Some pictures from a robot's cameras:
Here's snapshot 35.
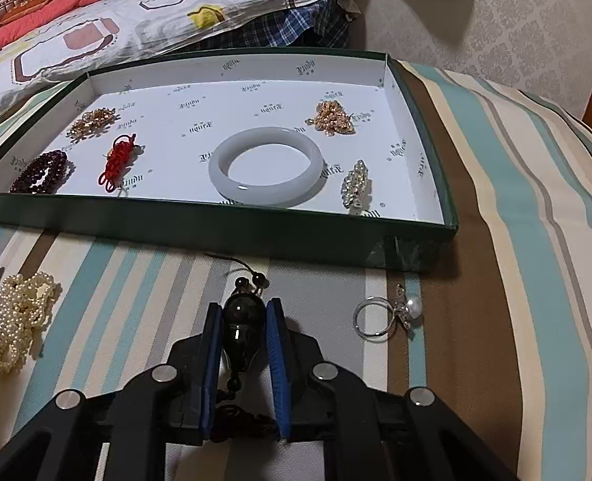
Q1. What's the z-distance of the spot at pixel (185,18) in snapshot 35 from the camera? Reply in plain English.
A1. Maybe 55.5 cm.

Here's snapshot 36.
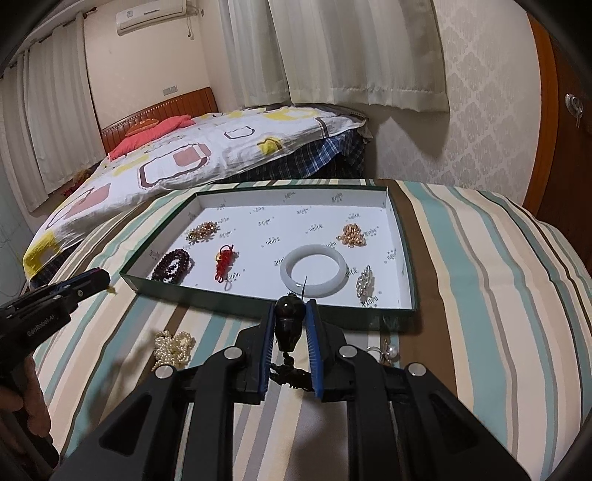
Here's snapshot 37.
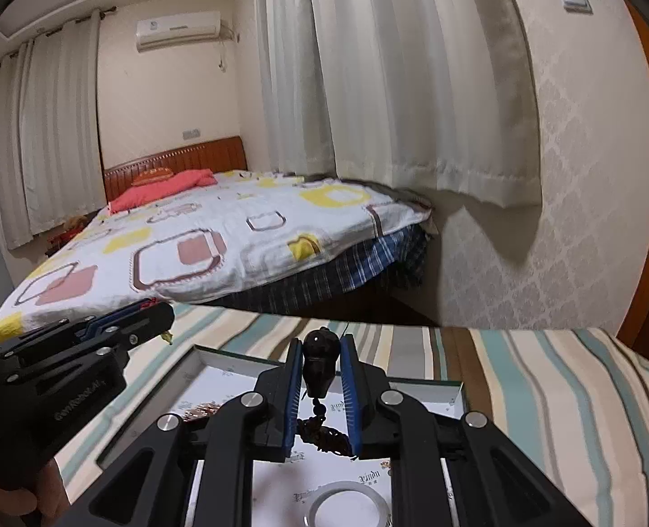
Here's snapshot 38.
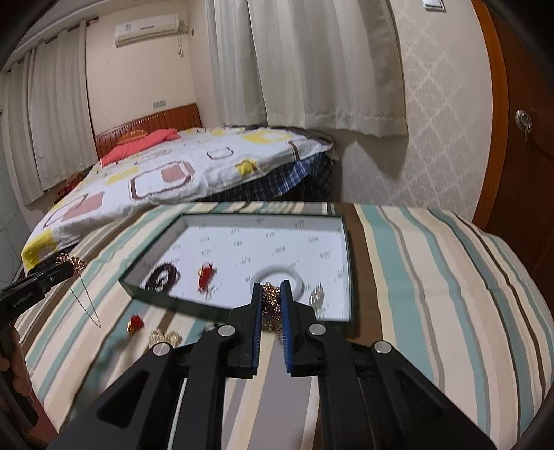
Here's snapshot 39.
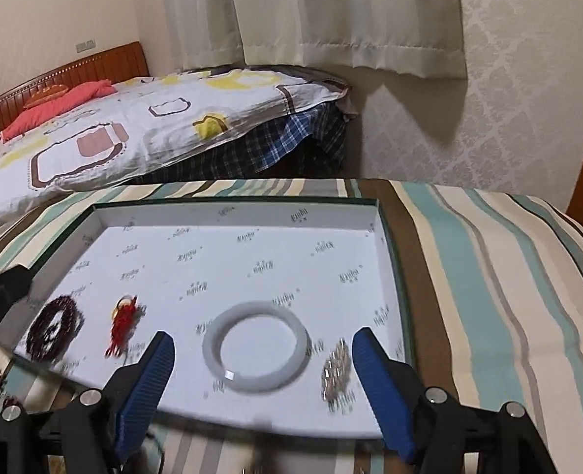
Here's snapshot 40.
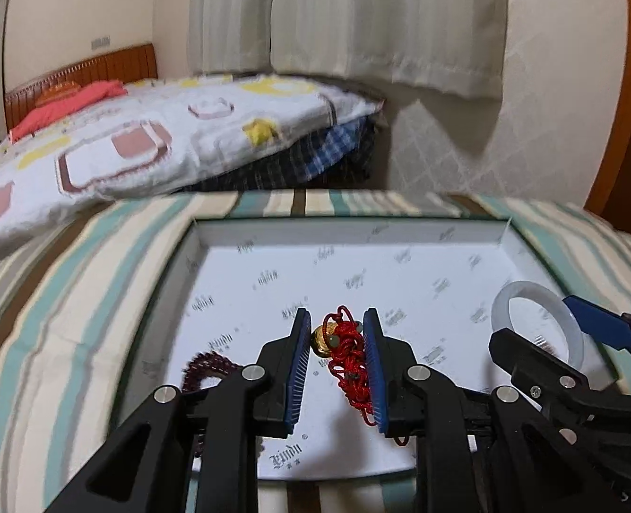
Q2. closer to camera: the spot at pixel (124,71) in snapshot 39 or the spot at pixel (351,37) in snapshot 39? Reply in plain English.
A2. The spot at pixel (351,37) in snapshot 39 is in front.

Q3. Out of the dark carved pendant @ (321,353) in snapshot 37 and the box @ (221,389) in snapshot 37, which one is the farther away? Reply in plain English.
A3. The box lies farther out.

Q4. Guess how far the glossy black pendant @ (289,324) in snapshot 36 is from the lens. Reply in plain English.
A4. Its depth is about 10.9 cm.

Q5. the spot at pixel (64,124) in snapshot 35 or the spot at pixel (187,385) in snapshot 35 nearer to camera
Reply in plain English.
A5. The spot at pixel (187,385) in snapshot 35 is closest.

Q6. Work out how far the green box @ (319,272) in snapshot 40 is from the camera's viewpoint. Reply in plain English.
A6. Estimated at 25.1 cm.

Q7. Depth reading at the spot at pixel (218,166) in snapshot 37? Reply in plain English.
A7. Maybe 239.7 cm.

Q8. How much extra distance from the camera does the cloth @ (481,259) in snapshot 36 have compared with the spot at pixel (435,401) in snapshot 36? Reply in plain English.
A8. The cloth @ (481,259) in snapshot 36 is farther by 16.2 cm.

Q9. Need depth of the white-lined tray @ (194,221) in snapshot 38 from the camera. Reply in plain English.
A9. Its depth is about 43.3 cm.

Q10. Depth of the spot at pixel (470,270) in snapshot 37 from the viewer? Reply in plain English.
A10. It's roughly 82.0 cm from the lens.

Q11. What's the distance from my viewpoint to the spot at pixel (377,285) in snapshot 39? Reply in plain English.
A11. It's about 23.5 cm away.

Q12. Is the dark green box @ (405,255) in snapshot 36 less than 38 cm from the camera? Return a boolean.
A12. true

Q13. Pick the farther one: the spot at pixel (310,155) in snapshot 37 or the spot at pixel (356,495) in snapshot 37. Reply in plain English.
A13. Probably the spot at pixel (310,155) in snapshot 37.

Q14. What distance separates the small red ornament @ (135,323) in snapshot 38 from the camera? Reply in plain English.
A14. The small red ornament @ (135,323) in snapshot 38 sits about 23.1 cm away.

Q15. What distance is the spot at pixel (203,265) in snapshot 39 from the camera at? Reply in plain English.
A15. Its depth is about 26.3 cm.

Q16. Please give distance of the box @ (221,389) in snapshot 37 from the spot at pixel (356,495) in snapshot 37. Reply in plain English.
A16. Best guess: 20.3 cm.

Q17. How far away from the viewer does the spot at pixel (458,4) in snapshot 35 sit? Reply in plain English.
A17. I'd estimate 53.8 cm.

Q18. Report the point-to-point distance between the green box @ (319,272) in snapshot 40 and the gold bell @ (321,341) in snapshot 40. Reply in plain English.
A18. I get 13.4 cm.

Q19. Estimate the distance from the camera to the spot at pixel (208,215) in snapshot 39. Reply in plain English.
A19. The depth is 30.6 cm.

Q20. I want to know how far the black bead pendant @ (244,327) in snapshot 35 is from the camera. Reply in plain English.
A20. 11.1 cm or so.

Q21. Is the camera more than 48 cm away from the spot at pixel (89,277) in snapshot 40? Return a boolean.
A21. false

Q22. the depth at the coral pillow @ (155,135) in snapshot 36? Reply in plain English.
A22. 160.5 cm or so.

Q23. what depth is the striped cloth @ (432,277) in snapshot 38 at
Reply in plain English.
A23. The depth is 25.0 cm.

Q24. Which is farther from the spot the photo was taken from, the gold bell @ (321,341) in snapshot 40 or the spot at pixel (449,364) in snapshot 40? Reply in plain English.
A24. the spot at pixel (449,364) in snapshot 40

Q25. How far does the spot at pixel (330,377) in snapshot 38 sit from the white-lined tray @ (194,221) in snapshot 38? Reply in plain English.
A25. Just about 42.8 cm.

